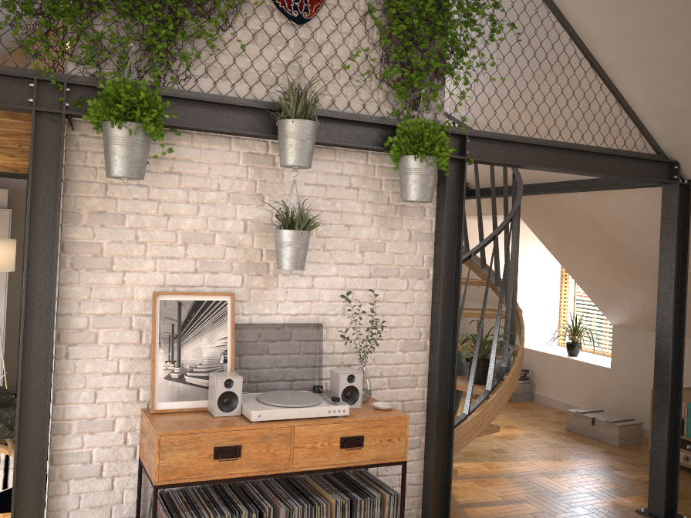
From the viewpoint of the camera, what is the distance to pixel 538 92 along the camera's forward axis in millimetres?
5146

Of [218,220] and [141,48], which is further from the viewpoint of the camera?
[218,220]

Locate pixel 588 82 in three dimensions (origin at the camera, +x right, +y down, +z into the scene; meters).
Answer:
(1.68, -1.22, 4.72)

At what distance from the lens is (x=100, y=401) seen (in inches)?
129

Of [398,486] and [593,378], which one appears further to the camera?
[593,378]

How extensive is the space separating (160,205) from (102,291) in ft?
1.64

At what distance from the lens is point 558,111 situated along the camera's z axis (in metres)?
5.17

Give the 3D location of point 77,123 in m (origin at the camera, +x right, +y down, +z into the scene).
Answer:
(-1.27, -0.64, 3.19)

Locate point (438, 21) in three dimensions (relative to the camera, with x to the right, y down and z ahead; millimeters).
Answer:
(537, -1370, 3921)

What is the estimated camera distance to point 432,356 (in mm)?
4049

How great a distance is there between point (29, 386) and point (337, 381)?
57.9 inches

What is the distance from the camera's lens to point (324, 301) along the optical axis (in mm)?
3776

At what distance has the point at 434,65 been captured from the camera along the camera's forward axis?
388 cm

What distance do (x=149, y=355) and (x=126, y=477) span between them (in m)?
0.60

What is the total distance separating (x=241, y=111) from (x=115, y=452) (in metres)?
1.81

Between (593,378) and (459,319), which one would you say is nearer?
(459,319)

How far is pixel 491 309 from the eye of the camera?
18.5ft

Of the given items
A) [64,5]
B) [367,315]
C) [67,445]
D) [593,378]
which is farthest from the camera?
[593,378]

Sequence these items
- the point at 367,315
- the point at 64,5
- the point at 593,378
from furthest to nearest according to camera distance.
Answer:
1. the point at 593,378
2. the point at 367,315
3. the point at 64,5

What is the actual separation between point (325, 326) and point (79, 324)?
1.28 m

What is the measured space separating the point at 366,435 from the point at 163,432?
1.00m

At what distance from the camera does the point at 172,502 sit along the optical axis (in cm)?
325

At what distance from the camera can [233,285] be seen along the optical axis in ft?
11.6
